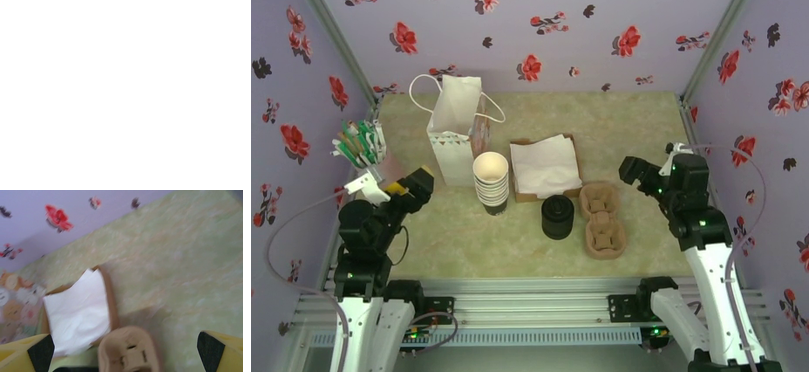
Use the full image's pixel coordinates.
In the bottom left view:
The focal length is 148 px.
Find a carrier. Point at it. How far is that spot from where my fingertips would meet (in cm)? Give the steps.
Where the fingertips would meet: at (125, 339), depth ≈ 9.3 cm
Carrier: at (127, 349), depth ≈ 29.8 cm
Ahead = object depth − fingertip depth = 29.8 − 9.3 = 20.5 cm
Right of the fingertips ≈ 0.8 cm
Down from the fingertips ≈ 10.3 cm
Straight-line distance = √(ahead² + right² + down²) = √(20.5² + 0.8² + 10.3²) = 23.0 cm
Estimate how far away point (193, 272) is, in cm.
35.8
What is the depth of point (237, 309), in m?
0.287
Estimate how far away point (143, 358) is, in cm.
27.9
